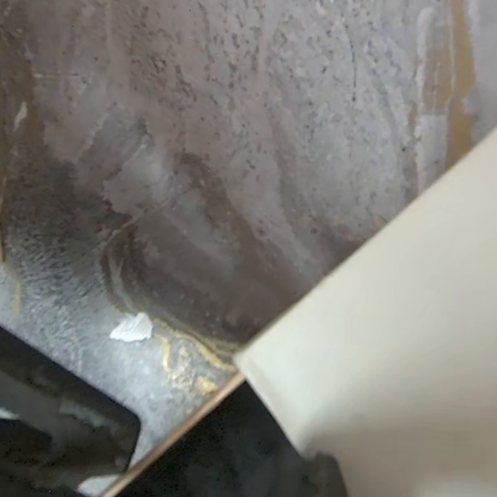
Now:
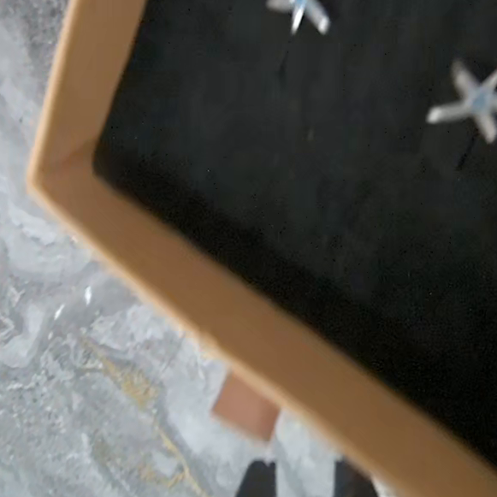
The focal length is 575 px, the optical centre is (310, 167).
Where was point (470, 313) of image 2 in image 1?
out of view
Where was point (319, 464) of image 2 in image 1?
out of view
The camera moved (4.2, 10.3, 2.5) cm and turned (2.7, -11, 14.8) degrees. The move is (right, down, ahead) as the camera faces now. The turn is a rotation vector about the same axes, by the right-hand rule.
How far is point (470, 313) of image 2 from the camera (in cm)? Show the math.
In image 1: out of view, so can't triangulate
Depth ≈ 9.6 cm
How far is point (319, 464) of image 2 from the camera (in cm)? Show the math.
In image 1: out of view, so can't triangulate
Depth ≈ 11.2 cm
